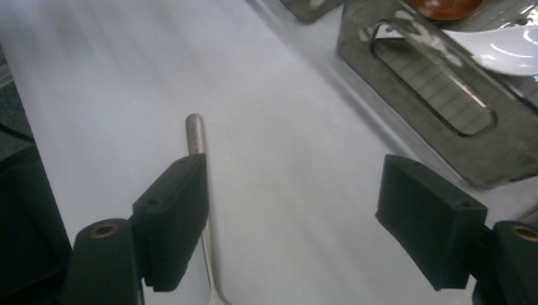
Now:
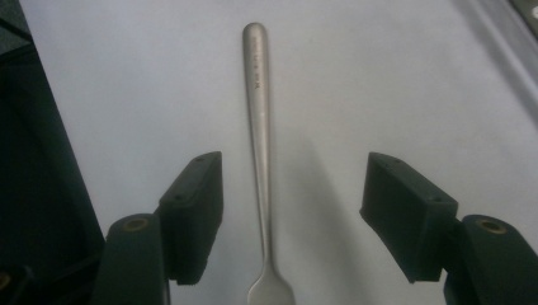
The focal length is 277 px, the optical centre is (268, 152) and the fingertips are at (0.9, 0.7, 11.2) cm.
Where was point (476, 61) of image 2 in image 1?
[350, 119]
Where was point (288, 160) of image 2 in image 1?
[225, 207]
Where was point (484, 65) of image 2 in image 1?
[356, 120]
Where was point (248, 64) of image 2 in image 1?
[190, 142]
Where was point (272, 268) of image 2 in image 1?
[218, 293]
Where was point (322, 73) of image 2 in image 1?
[244, 140]
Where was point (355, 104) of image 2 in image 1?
[271, 159]
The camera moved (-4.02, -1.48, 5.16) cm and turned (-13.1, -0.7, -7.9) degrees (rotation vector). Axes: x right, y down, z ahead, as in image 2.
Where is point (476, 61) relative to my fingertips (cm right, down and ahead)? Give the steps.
In image 1: (350, 119)
Lens distortion: small
With the camera's turn undone = (350, 119) rotated by (13.1, 0.7, 7.9) degrees = (366, 65)
Shift in x = 366 - 476 = -110 px
Pixels from centre = 366 - 268 = 98 px
Depth = (focal length · move right - pixels from centre · move ahead) / shift = (277 · (-4.02) - 98 · 5.16) / (-110) = (-1113.54 - 505.68) / (-110) = -1619.22 / (-110) = 14.7 cm
Right of the camera ≈ 11.2 cm
Down from the camera ≈ -4.9 cm
Offset = (right, down, depth) - fingertips = (11.2, -4.9, 14.7) - (0.9, 0.7, 11.2) = (10.3, -5.6, 3.5) cm
If I closed now, would that point be between the fingertips? no
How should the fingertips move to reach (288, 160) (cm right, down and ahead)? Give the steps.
In image 1: (225, 207)
Lens distortion: small
With the camera's turn undone = (225, 207) rotated by (13.1, 0.7, 7.9) degrees = (226, 137)
Shift in x = 226 - 288 = -62 px
Pixels from centre = 226 - 268 = -42 px
Depth = (focal length · move right - pixels from centre · move ahead) / shift = (277 · (-4.02) - (-42) · 5.16) / (-62) = (-1113.54 - (-216.72)) / (-62) = -896.82 / (-62) = 14.5 cm
Right of the camera = (x - centre x) · depth / focal length = (288 - 268) · 14.5 / 277 = 1.0 cm
Down from the camera = (y - centre y) · depth / focal length = (160 - 152) · 14.5 / 277 = 0.4 cm
Offset = (right, down, depth) - fingertips = (1.0, 0.4, 14.5) - (0.9, 0.7, 11.2) = (0.1, -0.3, 3.3) cm
If I closed now, would that point be between the fingertips? no
